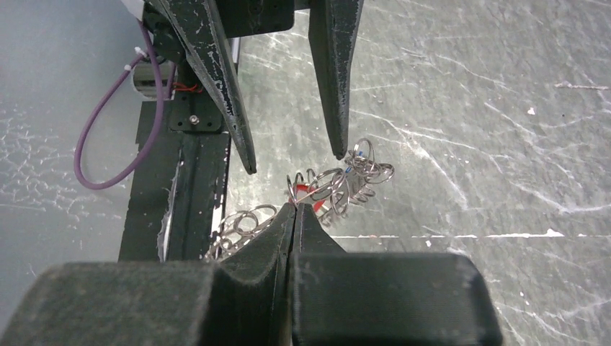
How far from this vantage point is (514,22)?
1.671 ft

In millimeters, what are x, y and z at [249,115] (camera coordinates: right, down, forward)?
(-87, -79, 441)

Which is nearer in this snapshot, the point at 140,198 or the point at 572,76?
the point at 140,198

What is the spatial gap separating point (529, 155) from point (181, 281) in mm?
510

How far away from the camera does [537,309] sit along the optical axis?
36.5 centimetres

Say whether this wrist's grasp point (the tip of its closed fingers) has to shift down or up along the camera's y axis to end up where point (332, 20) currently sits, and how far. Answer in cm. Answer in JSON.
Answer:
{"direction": "up", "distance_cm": 7.9}

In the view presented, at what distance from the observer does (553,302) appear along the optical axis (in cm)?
36.9

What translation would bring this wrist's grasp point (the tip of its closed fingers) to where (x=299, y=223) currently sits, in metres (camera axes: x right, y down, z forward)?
(0.001, 0.000, -0.036)

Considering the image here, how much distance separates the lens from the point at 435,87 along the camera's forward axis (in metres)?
0.464

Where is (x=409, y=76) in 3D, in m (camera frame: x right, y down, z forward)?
(0.148, -0.142, 0.468)

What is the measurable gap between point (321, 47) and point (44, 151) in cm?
45.2

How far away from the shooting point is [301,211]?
12.9 centimetres

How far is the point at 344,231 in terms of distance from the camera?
39.0 centimetres

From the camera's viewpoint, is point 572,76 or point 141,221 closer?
point 141,221

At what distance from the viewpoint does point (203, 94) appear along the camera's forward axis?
43.8cm

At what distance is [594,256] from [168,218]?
0.533 meters

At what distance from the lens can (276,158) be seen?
0.421 metres

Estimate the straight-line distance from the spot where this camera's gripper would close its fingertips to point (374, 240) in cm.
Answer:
26.1

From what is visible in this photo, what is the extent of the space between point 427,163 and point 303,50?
251 mm

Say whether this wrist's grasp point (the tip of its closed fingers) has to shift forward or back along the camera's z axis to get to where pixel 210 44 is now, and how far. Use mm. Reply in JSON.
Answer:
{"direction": "back", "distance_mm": 30}

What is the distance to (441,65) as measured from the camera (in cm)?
47.6

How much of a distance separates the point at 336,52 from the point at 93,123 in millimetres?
430

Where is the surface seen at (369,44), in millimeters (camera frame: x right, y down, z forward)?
(91, -199, 487)

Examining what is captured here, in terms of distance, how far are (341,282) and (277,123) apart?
0.416 meters

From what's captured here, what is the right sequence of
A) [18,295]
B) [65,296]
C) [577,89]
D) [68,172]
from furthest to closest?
[577,89]
[68,172]
[18,295]
[65,296]

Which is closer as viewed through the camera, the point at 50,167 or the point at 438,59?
the point at 50,167

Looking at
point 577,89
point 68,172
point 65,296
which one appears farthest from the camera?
point 577,89
